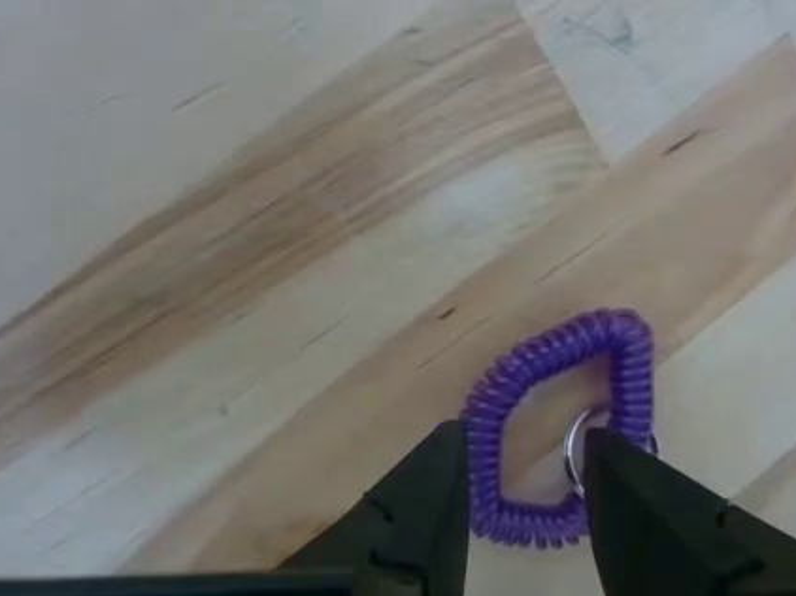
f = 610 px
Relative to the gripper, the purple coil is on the right.
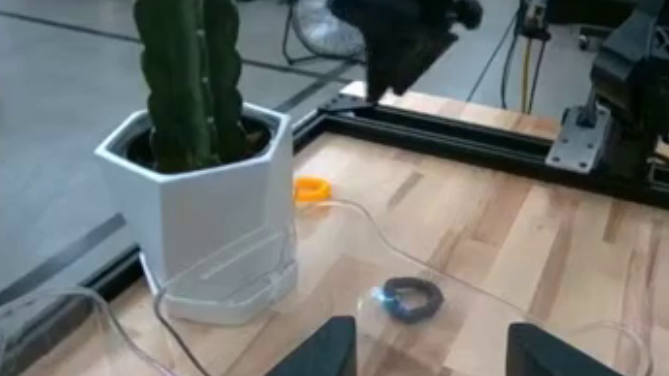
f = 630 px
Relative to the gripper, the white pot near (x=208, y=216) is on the left.
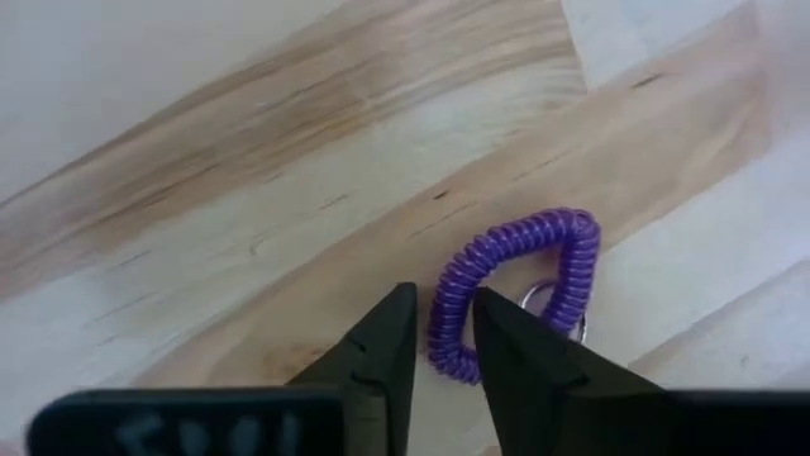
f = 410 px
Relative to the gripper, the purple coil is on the right.
